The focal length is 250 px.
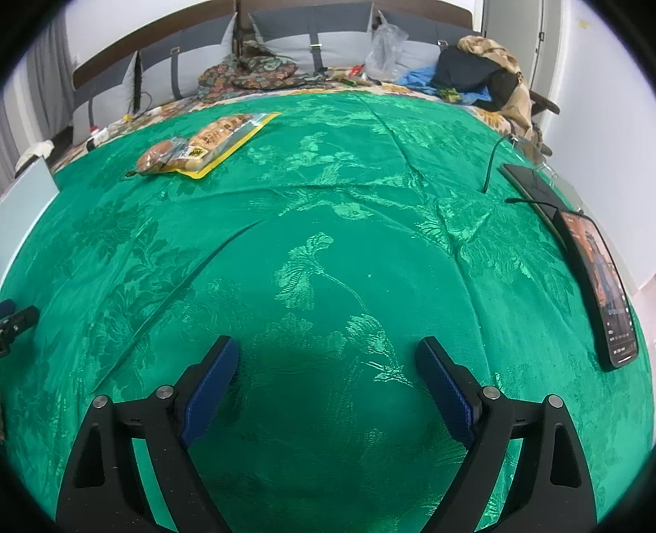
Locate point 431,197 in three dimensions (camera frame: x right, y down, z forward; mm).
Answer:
(87, -61, 188)

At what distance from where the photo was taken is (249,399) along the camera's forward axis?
0.102 meters

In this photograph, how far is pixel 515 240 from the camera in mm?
161

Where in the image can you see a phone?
(598, 287)

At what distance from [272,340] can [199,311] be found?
0.048 metres

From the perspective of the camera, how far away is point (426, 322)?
4.85 inches

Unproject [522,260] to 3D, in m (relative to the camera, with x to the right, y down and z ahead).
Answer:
(0.149, -0.008, 0.148)

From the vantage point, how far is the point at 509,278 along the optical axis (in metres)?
0.139

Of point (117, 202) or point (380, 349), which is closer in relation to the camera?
point (380, 349)

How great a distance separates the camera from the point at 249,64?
2.673 feet

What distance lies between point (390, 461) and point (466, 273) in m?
0.117

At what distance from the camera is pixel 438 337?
118 millimetres

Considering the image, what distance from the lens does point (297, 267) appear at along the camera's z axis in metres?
0.147

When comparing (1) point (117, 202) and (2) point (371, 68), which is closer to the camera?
(1) point (117, 202)

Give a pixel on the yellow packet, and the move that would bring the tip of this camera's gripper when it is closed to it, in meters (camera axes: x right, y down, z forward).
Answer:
(224, 138), offset (-0.112, -0.184, 0.107)

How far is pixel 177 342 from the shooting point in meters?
0.117

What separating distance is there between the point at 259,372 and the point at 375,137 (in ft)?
0.886

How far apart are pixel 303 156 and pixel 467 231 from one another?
0.541 ft

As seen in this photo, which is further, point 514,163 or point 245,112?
point 245,112
